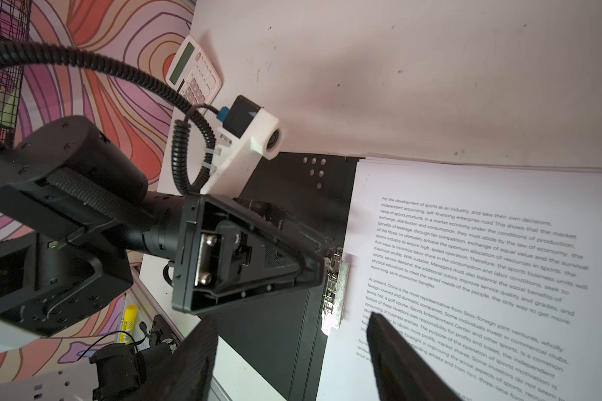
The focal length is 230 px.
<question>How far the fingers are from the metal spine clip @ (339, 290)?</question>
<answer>197 millimeters</answer>
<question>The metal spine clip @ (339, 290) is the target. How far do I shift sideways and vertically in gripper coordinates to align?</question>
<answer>right: 62 millimeters and down: 129 millimeters</answer>
